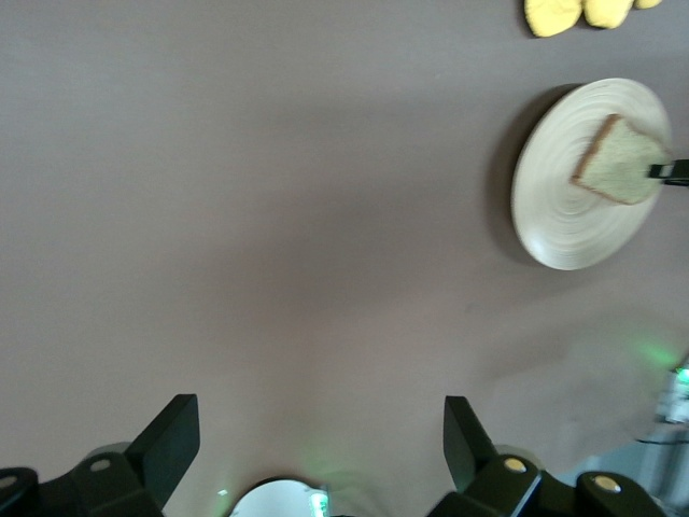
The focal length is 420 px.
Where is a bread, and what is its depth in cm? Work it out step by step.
Pixel: (614, 169)
Endpoints: (606, 196), (643, 135)
Size in pixels = sqrt((643 - 606)^2 + (196 - 135)^2) = 71 px
Real size ≈ 10.7 cm
Depth = focal length * real size / size in pixels = 420 * 10.7 / 71 = 63.3 cm
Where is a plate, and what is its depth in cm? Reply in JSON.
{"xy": [571, 228], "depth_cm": 70.0}
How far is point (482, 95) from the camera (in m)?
0.594
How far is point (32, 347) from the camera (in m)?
0.519
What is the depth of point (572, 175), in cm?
65.7
